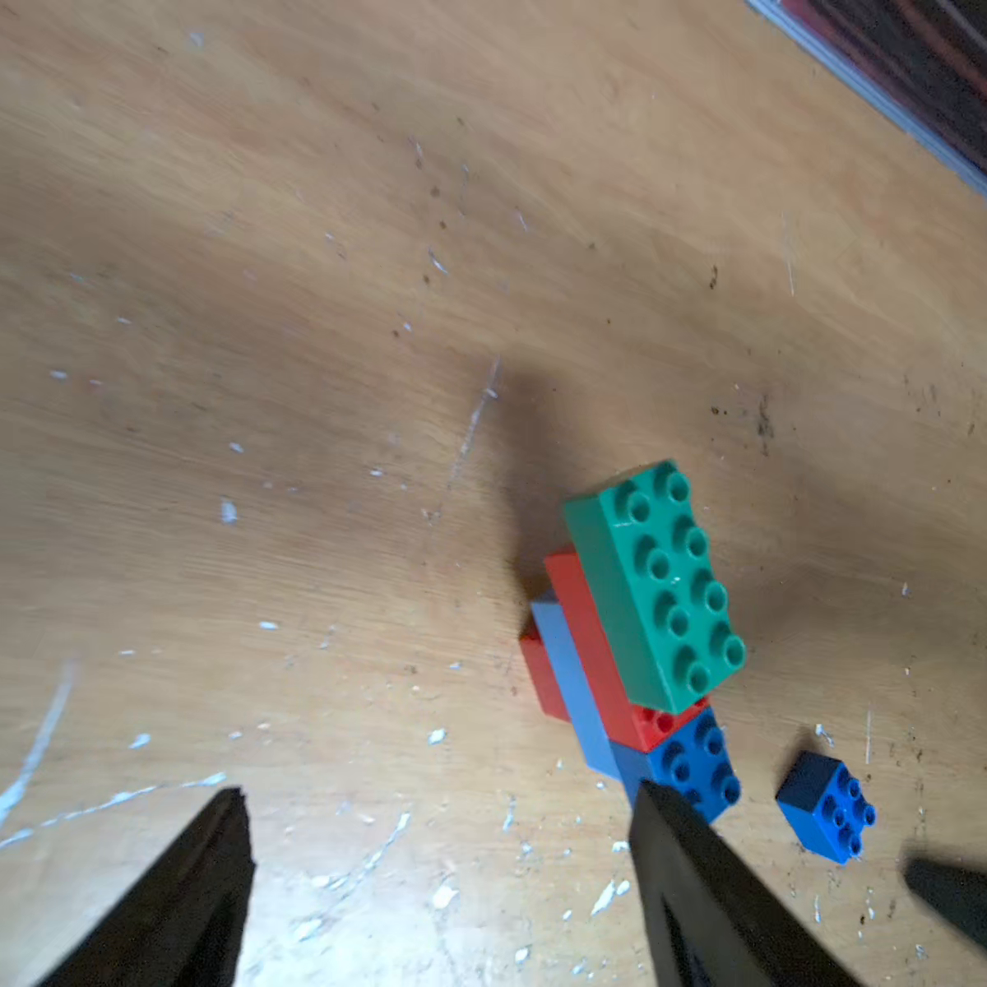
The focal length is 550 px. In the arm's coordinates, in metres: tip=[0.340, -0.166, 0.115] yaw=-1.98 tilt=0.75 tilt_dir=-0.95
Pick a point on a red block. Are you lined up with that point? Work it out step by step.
Red block: pixel (606, 683)
Going straight down, the gripper lands at: (299, 702)
Offset right in the picture ≈ 0.086 m
Offset up in the picture ≈ 0.007 m
Picture right, in the arm's axes = (cos(yaw), sin(yaw)) = (cos(-1.98), sin(-1.98)) = (-0.398, -0.917)
Picture up, in the arm's axes = (-sin(yaw), cos(yaw)) = (0.917, -0.398)
Move = offset right × picture right + offset up × picture up = 0.086 × (-0.398, -0.917) + 0.007 × (0.917, -0.398) = (-0.028, -0.082) m
Goal = tip + move = (0.340, -0.166) + (-0.028, -0.082) = (0.312, -0.248) m
Distance to move = √((-0.028)² + (-0.082)²) = 0.087 m
Lined up (within 0.02 m)? 0.087 ≥ 0.02, so no
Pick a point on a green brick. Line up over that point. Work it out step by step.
Green brick: pixel (658, 590)
Going straight down, the gripper lands at: (299, 702)
Offset right in the picture ≈ 0.085 m
Offset up in the picture ≈ 0.035 m
Picture right, in the arm's axes = (cos(yaw), sin(yaw)) = (cos(-1.98), sin(-1.98)) = (-0.398, -0.917)
Picture up, in the arm's axes = (-sin(yaw), cos(yaw)) = (0.917, -0.398)
Move = offset right × picture right + offset up × picture up = 0.085 × (-0.398, -0.917) + 0.035 × (0.917, -0.398) = (-0.002, -0.092) m
Goal = tip + move = (0.340, -0.166) + (-0.002, -0.092) = (0.338, -0.258) m
Distance to move = √((-0.002)² + (-0.092)²) = 0.092 m
Lined up already (within 0.02 m)? 0.092 ≥ 0.02, so no
